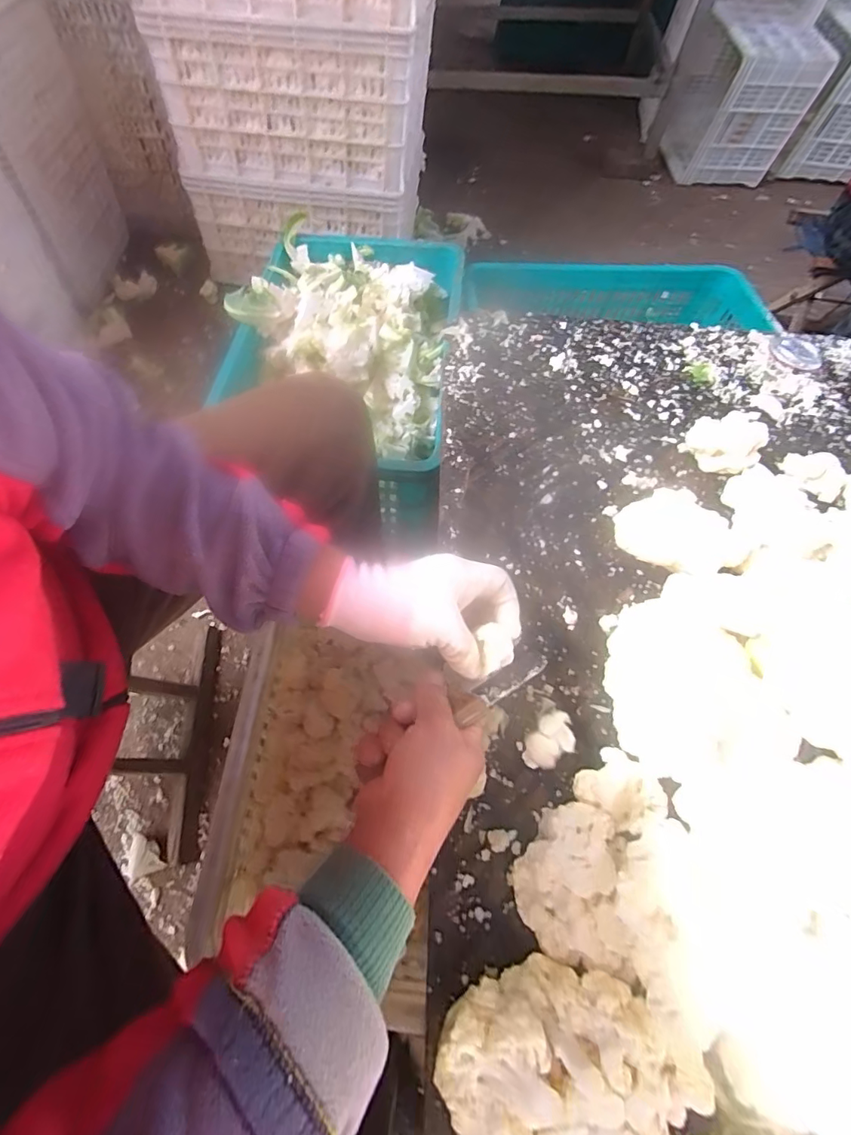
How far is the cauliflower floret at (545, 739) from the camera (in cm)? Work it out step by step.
Edge pixels: (548, 711), (548, 770)
Physical size ≈ 4.5 cm
Size in the image = 770 - 711 = 59 px
Focal length ≈ 490 px
Depth = focal length × physical size / size in the image = 490 × 4.5 / 59 = 37.4 cm
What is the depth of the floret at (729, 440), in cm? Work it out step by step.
Edge pixels: (681, 445), (767, 444)
Physical size ≈ 9.3 cm
Size in the image = √((767 - 681)² + (445 - 444)²) = 86 px
Depth = focal length × physical size / size in the image = 490 × 9.3 / 86 = 53.0 cm
